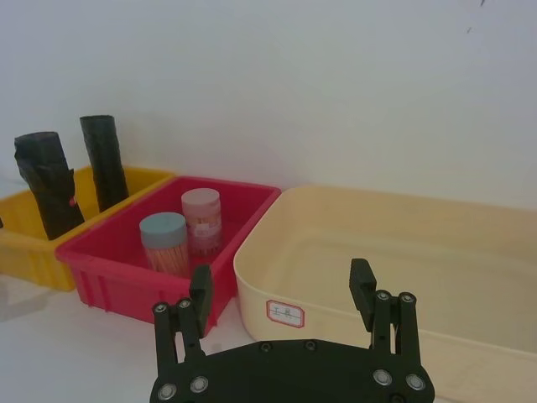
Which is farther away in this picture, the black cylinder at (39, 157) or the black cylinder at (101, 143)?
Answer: The black cylinder at (101, 143), it's more distant.
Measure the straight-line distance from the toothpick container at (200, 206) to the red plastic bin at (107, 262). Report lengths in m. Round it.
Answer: approx 0.13 meters
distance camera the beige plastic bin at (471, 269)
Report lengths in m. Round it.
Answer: Around 0.41 meters.
